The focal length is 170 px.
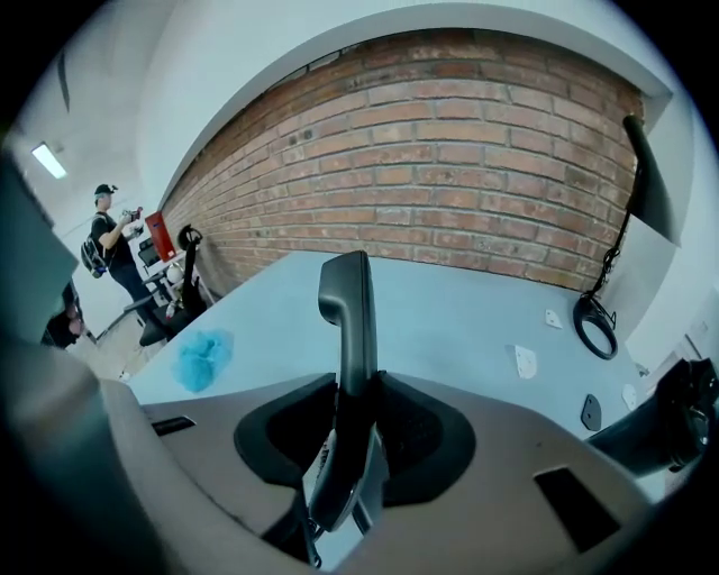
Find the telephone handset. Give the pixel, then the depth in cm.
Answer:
(345, 310), 10.4 cm

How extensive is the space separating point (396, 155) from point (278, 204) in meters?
0.521

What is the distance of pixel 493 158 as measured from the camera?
0.286 metres

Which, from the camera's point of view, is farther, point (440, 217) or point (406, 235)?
point (406, 235)

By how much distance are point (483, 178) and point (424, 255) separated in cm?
27.4

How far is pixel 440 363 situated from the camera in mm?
245

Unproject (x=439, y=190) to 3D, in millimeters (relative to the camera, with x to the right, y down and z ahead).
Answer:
(215, -263, 389)

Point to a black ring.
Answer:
(594, 325)

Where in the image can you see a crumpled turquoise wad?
[203, 357]

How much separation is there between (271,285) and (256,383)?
0.327 metres

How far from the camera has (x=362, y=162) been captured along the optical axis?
0.428 m

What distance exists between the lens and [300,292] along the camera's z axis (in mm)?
452

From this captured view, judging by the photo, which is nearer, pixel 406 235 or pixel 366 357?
pixel 366 357

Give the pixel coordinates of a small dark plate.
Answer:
(589, 410)

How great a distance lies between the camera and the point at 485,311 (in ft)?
1.059

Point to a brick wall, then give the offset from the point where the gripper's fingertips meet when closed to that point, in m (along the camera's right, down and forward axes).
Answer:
[451, 169], offset (0.240, -0.357, 0.240)

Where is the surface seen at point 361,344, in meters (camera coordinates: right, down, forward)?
(0.002, 0.032, 0.098)

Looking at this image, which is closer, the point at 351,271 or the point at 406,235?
the point at 351,271

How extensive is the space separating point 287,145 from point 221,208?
0.715 m

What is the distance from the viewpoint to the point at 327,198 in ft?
1.779

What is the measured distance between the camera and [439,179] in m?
0.373

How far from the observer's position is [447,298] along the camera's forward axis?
14.78 inches
